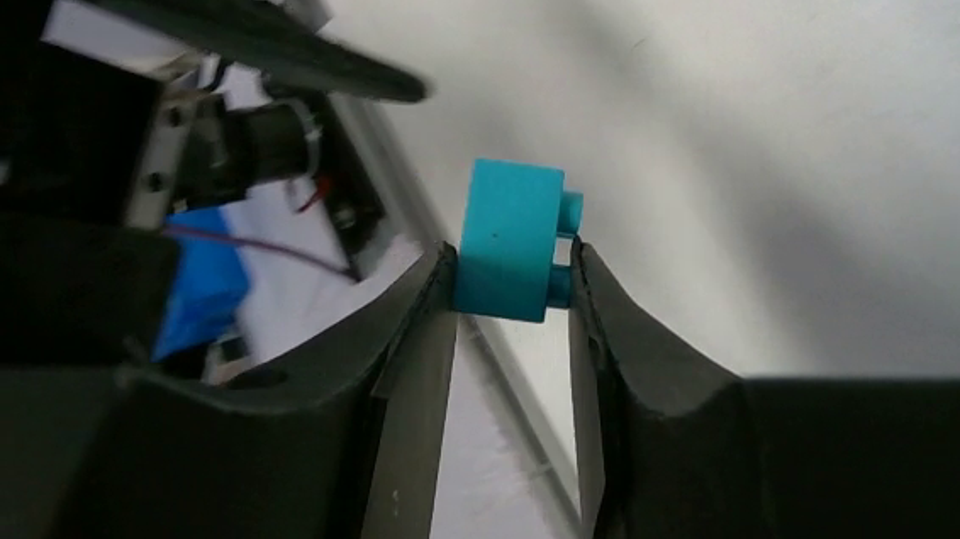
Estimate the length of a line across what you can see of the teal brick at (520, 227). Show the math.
Real size ≈ 3.2 cm
Endpoints: (507, 319), (529, 165)
Size in the image = √((529 − 507)² + (319 − 165)²) = 156 px
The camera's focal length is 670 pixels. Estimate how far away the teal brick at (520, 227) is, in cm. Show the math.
Depth = focal length × real size / size in the image = 670 × 3.2 / 156 = 13.7 cm
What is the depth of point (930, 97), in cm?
20.5
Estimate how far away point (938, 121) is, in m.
0.204
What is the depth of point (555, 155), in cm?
34.1
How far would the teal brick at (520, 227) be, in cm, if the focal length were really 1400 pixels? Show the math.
Depth = focal length × real size / size in the image = 1400 × 3.2 / 156 = 28.7 cm
